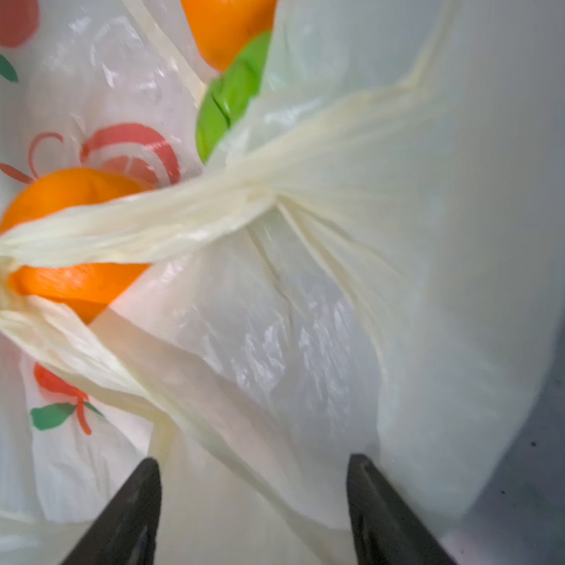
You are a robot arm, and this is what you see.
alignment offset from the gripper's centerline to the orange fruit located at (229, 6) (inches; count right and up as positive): [-0.2, 4.7]
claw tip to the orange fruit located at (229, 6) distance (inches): 5.9
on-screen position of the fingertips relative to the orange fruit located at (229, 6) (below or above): below
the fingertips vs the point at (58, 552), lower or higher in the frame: higher
